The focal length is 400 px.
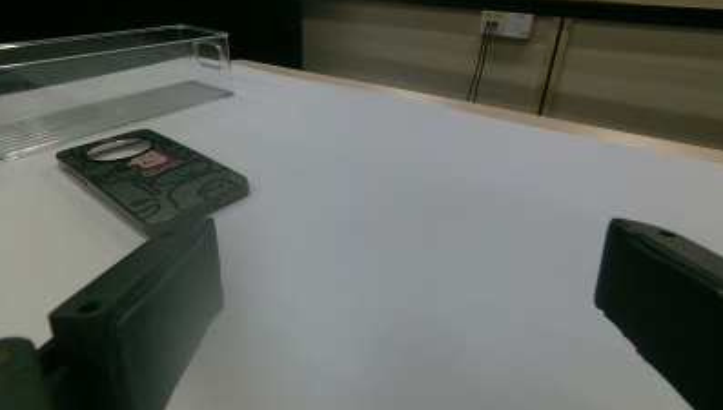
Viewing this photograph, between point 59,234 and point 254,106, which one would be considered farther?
point 254,106

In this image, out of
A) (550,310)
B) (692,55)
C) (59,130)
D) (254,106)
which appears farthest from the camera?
(692,55)

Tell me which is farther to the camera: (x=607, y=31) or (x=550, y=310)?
(x=607, y=31)

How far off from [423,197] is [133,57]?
0.320m

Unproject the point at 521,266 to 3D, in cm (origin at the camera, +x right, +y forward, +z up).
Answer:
(9.3, 22.8, -3.6)

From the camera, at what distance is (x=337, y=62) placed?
1.751 metres

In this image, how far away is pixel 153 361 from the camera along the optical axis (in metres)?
0.066

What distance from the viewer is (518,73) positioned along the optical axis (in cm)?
141.5

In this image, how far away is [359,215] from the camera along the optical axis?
0.900ft

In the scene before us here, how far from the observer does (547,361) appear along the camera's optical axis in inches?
6.86

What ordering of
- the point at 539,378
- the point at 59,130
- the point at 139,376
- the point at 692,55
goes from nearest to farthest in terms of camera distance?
the point at 139,376, the point at 539,378, the point at 59,130, the point at 692,55

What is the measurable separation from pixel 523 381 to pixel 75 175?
337mm

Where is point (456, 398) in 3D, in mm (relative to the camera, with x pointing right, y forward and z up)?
(39, 161, -79)

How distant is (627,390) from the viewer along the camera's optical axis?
0.529 feet

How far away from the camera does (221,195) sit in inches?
11.02

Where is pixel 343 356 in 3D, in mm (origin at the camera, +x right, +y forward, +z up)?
(-8, 178, -68)

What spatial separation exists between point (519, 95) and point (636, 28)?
0.393 m

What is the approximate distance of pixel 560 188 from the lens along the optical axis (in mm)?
306

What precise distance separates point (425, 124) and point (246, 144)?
18.5cm

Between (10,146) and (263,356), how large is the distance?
1.059ft

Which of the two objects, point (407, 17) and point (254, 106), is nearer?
point (254, 106)

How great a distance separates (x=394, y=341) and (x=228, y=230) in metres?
0.135

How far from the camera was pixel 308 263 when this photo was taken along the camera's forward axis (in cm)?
23.3
